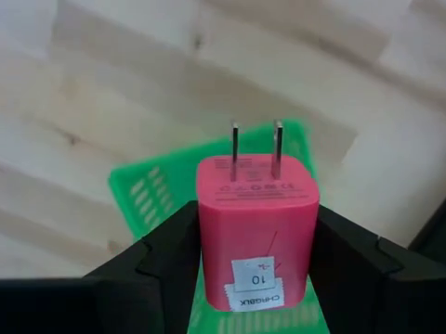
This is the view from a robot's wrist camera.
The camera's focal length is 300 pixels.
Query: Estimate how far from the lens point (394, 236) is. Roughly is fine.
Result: 0.23 m
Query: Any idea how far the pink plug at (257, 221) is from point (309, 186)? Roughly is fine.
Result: 0.02 m
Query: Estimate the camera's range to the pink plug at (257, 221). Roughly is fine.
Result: 0.08 m
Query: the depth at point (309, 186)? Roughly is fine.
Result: 0.09 m
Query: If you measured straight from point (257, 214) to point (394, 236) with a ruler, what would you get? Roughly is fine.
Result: 0.20 m
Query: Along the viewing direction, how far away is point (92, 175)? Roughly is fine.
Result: 0.24 m
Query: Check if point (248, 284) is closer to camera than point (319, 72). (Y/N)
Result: Y
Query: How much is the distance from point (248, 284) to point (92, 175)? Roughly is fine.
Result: 0.19 m
